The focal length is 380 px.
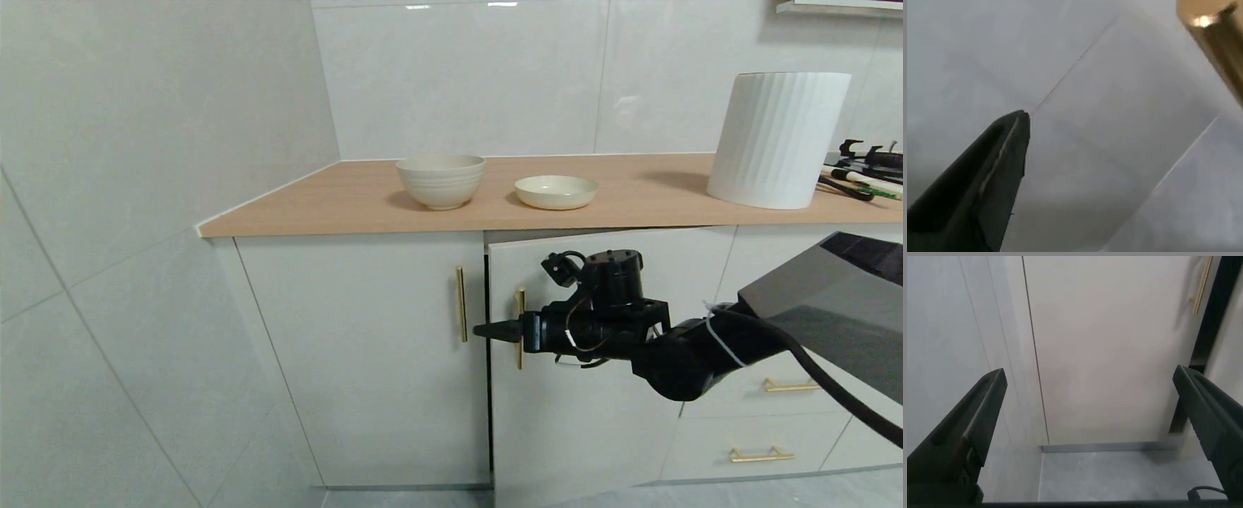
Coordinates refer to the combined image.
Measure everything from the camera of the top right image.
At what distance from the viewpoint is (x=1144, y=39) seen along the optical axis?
0.646 metres

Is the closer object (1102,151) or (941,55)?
(941,55)

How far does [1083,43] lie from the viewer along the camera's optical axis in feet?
1.994

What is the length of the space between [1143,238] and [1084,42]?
0.474 meters

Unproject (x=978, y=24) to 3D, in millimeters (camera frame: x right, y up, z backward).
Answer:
(-125, 135, -538)

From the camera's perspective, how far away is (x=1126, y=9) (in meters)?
0.603

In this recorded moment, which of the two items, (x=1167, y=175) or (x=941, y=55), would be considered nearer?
(x=941, y=55)

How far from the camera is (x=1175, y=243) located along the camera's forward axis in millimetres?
785

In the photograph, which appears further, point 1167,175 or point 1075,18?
point 1167,175

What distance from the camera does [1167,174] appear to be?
0.867 metres

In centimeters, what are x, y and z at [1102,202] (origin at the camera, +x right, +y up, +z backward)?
(6.3, -16.7, -83.0)

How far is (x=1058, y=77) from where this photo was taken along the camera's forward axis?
0.624 m

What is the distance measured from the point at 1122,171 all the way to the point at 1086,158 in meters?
0.104

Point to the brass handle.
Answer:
(1242, 49)

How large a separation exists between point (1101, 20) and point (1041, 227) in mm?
427

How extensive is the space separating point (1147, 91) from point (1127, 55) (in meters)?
0.094

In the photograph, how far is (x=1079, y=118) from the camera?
684mm

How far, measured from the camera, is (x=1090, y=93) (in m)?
0.663
